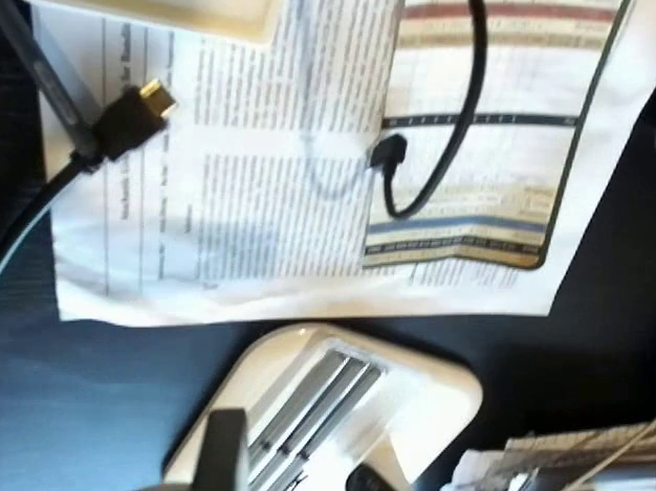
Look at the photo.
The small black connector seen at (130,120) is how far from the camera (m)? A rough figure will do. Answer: 0.31 m
